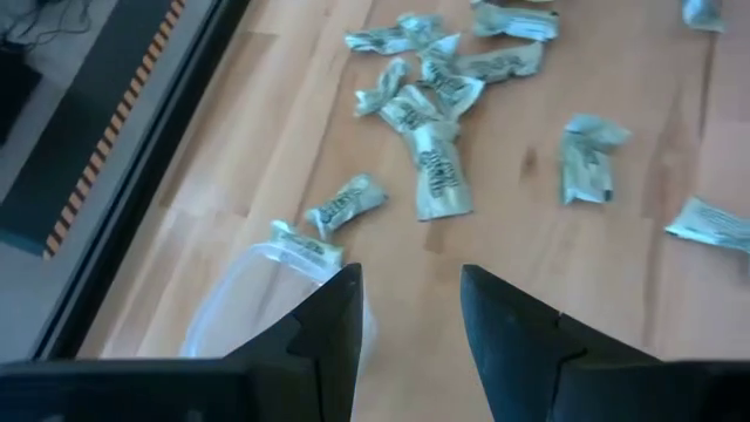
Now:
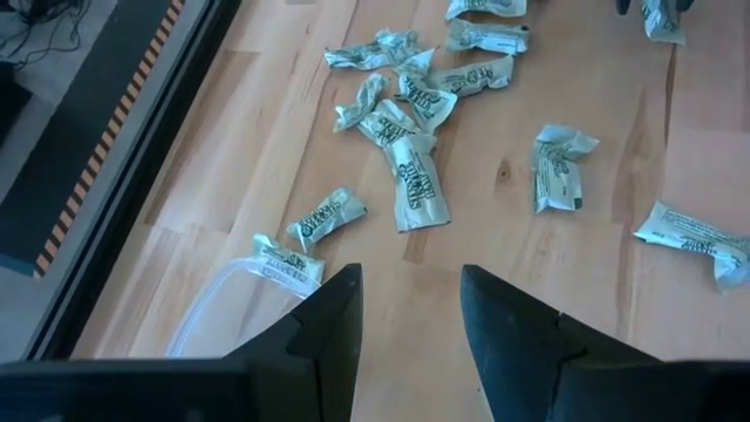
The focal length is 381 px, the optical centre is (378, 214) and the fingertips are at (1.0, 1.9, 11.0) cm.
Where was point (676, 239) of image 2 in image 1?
[711, 235]
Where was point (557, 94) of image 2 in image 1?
[587, 83]
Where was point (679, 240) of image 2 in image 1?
[713, 236]
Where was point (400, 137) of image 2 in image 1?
[422, 124]
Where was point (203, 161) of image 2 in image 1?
[220, 142]
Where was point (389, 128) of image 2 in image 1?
[411, 114]
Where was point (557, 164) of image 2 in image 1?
[586, 155]
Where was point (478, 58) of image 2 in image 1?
[505, 43]
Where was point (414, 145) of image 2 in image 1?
[437, 132]
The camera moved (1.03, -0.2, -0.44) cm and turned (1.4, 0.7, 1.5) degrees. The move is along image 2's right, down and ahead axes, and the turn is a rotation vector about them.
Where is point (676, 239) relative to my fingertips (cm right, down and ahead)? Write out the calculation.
Same point in image 1: (711, 235)
Lens distortion: small
With the camera's turn undone = (711, 235) rotated by (-1.4, -0.7, -1.5) degrees = (704, 235)
Disparity in x = 704 − 676 = 28 px
Pixels from centre = 704 − 378 = 326 px
Depth = (focal length × move right − pixels from centre × move ahead) ÷ disparity = (381 × 1.03 − 326 × (-0.44)) ÷ 28 = (392.43 − (-143.44)) ÷ 28 = 535.87 ÷ 28 = 19.1 cm
Right of the camera ≈ 15.2 cm
Down from the camera ≈ 1.3 cm
Offset = (right, down, depth) − fingertips = (15.2, 1.3, 19.1) − (1.0, 1.9, 11.0) = (14.2, -0.6, 8.1) cm
Would closing now pinch that exact spot? no
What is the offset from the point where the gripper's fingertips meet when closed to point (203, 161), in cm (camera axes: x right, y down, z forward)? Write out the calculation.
Same point in image 1: (220, 142)
Lens distortion: small
With the camera's turn undone = (220, 142) rotated by (-1.4, -0.7, -1.5) degrees = (213, 155)
Disparity in x = 213 − 203 = 10 px
Pixels from centre = 213 − 378 = -165 px
Depth = (focal length × move right − pixels from centre × move ahead) ÷ disparity = (381 × 1.03 − (-165) × (-0.44)) ÷ 10 = (392.43 − 72.6) ÷ 10 = 319.83 ÷ 10 = 32.0 cm
Right of the camera ≈ -14.8 cm
Down from the camera ≈ -4.5 cm
Offset = (right, down, depth) − fingertips = (-14.8, -4.5, 32.0) − (1.0, 1.9, 11.0) = (-15.8, -6.4, 21.0) cm
Would closing now pinch that exact spot? no
